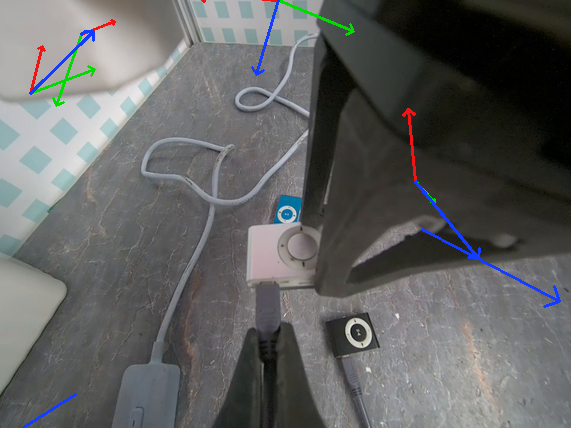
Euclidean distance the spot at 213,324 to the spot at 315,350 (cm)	10.5
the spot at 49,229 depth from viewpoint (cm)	32.3
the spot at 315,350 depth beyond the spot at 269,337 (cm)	14.1
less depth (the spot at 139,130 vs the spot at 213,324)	spot at 213,324
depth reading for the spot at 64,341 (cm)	25.0
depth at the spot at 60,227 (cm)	32.3
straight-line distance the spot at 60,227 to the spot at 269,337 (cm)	39.7
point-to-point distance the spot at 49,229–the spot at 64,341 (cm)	16.5
